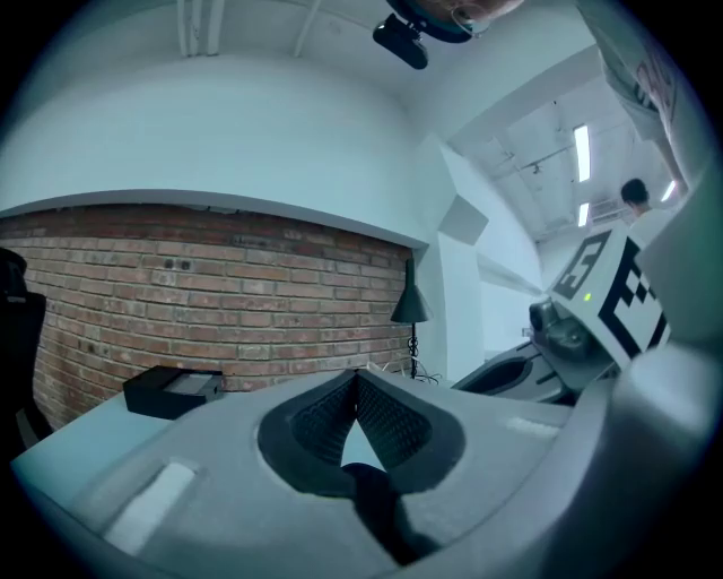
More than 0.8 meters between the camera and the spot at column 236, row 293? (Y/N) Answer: N
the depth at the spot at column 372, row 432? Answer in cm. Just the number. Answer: 8.3
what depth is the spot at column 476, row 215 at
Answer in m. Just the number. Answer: 0.840
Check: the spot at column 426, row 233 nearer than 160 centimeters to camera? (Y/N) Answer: Y
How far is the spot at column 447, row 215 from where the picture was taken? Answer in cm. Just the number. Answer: 79.1
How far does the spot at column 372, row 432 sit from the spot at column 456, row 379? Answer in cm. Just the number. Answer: 90.4
